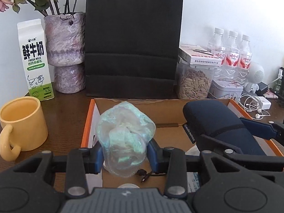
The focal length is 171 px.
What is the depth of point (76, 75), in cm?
49.1
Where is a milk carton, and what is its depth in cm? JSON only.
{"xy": [35, 59], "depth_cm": 39.9}
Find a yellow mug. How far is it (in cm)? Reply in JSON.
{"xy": [21, 127], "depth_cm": 26.0}
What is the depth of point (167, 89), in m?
0.481
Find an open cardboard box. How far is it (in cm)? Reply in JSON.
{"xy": [88, 127], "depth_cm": 25.7}
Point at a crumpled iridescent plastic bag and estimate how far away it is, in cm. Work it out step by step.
Location: (124, 145)
Opposite edges: (96, 129), (147, 147)
Apparent span = sqrt((147 - 96)^2 + (147 - 129)^2) = 54 px
True span ≈ 4.1 cm
Depth = focal length * true span / apparent span = 171 * 4.1 / 54 = 13.0 cm
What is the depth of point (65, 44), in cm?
41.9
